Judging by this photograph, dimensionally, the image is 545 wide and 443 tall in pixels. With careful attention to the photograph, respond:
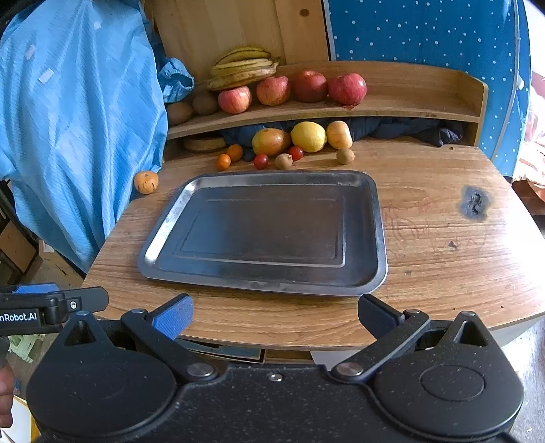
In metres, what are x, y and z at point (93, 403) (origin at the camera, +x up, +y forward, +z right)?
(-0.036, 0.036, -0.039)

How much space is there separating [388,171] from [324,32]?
296 millimetres

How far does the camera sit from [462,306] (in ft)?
0.649

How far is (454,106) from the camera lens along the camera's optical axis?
35.7 cm

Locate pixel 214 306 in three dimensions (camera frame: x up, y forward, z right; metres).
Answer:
(-0.073, 0.254, -0.064)

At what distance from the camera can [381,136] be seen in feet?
1.373

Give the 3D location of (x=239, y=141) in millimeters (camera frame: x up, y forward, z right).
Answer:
(173, 448, -67)

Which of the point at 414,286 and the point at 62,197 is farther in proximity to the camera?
the point at 62,197

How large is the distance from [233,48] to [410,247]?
484 millimetres

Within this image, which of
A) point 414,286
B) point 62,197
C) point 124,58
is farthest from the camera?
point 124,58

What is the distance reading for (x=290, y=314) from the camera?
236 mm

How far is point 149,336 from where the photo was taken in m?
0.069

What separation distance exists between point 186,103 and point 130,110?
0.390ft

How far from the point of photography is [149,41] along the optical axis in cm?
38.6

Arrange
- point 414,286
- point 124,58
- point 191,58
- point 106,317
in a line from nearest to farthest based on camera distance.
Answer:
point 414,286 → point 106,317 → point 124,58 → point 191,58

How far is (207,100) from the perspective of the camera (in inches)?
17.52

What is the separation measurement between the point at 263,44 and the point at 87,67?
334 mm

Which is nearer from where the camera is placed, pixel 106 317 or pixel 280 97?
pixel 106 317

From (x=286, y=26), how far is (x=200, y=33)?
17.6 centimetres

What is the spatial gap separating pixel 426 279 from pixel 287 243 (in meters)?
0.162

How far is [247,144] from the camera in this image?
44.0cm

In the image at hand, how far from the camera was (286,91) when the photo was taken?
411mm

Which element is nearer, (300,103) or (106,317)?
(106,317)
